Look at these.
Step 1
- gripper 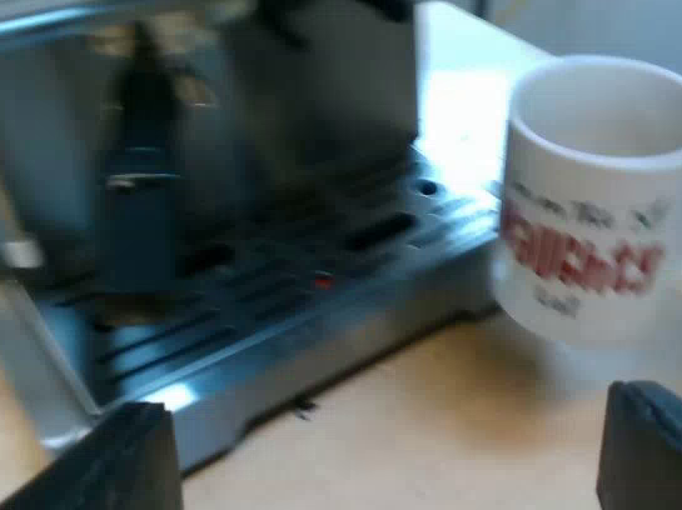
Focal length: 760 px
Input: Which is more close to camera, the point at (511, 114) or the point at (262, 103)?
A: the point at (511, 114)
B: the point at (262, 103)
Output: A
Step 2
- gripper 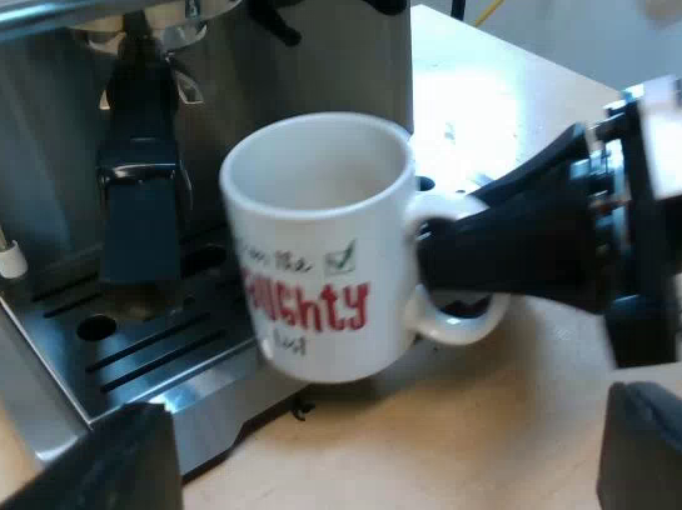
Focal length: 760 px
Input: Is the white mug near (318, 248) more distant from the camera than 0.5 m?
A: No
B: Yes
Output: A
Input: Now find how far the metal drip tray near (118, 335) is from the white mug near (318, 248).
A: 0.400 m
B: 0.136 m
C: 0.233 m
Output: B
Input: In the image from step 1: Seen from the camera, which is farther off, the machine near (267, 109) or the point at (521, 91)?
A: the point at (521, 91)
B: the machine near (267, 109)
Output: B
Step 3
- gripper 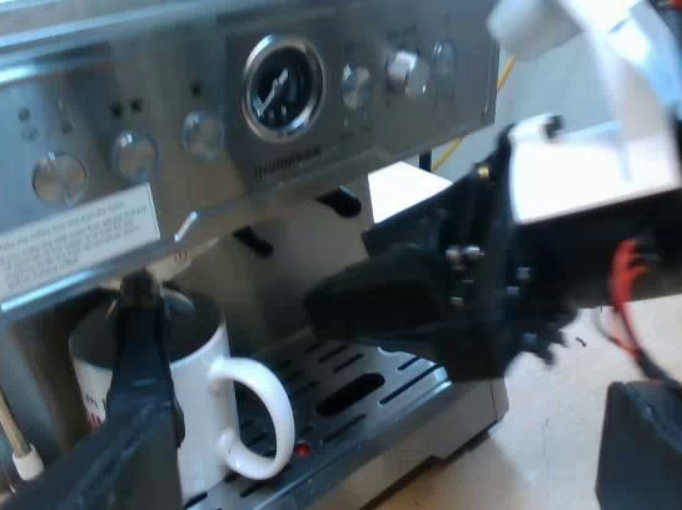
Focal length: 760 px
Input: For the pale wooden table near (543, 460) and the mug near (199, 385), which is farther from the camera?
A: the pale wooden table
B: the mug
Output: A
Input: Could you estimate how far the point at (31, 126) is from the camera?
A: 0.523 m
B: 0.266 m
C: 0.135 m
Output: B
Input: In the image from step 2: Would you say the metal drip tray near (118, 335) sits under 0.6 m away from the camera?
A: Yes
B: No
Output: A
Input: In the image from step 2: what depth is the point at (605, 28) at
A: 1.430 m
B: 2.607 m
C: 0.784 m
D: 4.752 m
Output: A
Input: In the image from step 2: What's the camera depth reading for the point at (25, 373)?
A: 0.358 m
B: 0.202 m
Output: A
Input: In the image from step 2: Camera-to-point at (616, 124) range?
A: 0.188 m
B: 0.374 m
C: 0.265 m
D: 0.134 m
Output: C
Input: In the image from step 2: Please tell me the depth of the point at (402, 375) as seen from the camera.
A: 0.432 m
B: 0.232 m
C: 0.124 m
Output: A
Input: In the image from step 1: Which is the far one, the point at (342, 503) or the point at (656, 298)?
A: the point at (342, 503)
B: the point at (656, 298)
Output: A
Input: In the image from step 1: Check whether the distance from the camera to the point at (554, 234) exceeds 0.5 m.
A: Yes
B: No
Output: B
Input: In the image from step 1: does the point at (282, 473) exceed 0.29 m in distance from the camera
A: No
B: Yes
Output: B
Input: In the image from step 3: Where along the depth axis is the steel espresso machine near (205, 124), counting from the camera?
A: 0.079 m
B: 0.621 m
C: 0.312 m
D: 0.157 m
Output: C
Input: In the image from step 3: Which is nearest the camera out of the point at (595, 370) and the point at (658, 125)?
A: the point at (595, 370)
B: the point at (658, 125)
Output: B
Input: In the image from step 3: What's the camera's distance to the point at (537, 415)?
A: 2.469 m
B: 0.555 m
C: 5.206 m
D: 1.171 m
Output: B
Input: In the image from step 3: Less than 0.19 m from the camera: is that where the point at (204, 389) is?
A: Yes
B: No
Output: B
